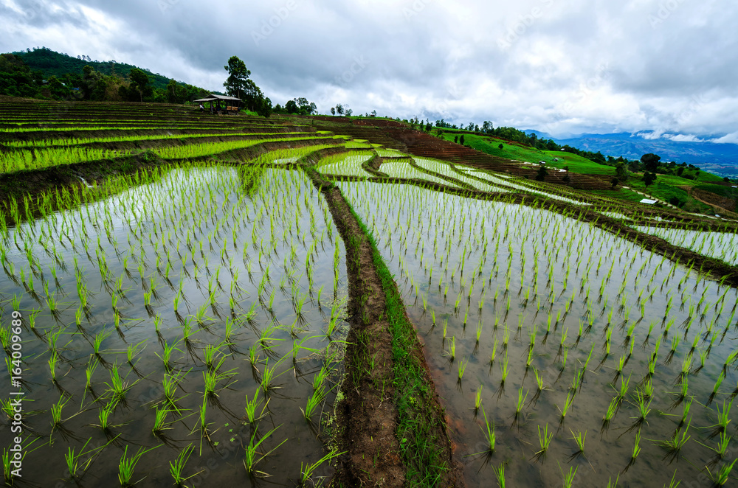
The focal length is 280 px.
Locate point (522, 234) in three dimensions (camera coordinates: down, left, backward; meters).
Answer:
(-0.20, -3.04, -5.50)

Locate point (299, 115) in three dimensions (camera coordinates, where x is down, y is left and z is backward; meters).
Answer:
(-20.16, 10.80, -43.56)

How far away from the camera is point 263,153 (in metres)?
12.8

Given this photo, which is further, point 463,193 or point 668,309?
point 463,193

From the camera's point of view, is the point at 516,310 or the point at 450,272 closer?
the point at 516,310

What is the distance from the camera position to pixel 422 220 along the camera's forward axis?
19.6 feet

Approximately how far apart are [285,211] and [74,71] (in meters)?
82.3

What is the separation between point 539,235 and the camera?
5.45 metres

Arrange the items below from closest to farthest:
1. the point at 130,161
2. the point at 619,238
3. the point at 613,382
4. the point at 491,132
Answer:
the point at 613,382 → the point at 619,238 → the point at 130,161 → the point at 491,132

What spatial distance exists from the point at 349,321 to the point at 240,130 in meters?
19.1

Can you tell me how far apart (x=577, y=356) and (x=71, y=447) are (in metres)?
3.59

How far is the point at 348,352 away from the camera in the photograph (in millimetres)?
2354

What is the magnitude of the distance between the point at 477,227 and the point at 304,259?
11.9ft

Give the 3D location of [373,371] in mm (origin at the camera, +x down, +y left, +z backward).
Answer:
(984, -37, -2139)

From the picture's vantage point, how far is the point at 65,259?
3244mm

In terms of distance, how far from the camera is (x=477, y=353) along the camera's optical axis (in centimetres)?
248

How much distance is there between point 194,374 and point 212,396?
0.26 metres

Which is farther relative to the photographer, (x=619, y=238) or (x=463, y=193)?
(x=463, y=193)

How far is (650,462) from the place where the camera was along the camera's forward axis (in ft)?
5.56

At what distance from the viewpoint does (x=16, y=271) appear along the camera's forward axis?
2934 mm

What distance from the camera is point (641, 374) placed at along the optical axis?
91.7 inches

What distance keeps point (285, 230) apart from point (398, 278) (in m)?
2.14

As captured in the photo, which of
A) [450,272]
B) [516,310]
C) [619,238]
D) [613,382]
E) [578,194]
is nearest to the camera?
[613,382]
